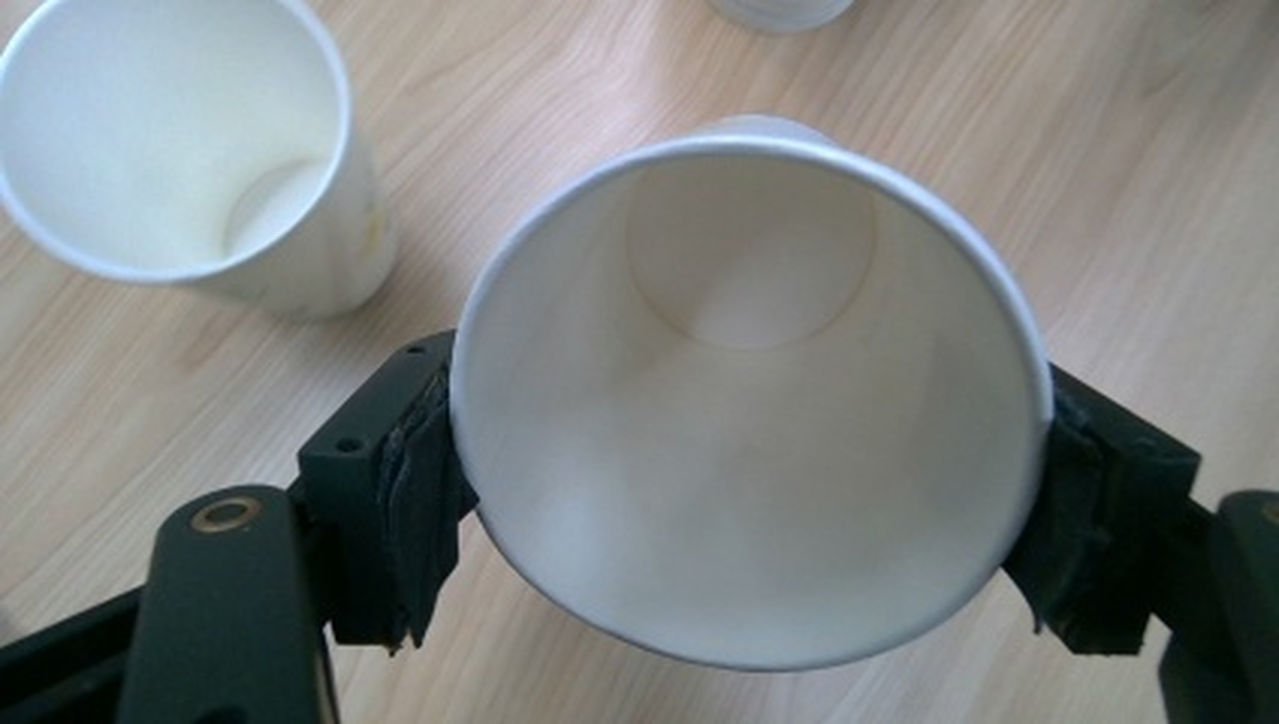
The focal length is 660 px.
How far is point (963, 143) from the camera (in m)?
0.244
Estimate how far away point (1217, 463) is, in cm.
23.3
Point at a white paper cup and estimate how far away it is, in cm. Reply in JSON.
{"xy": [752, 411], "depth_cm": 13.9}
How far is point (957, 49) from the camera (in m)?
0.250
